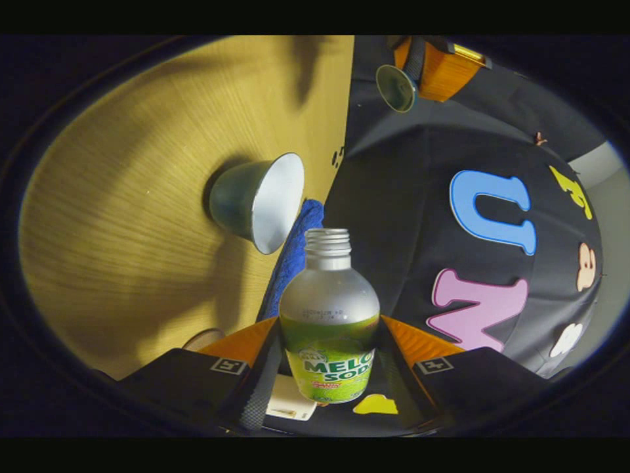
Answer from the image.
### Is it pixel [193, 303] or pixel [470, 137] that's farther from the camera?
pixel [470, 137]

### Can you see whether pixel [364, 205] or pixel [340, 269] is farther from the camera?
pixel [364, 205]

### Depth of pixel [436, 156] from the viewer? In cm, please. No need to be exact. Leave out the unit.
43

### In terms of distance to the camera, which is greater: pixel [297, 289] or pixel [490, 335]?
pixel [490, 335]

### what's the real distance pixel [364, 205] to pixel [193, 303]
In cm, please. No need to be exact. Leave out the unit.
48

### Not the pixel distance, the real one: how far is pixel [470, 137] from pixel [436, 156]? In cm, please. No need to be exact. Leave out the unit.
13

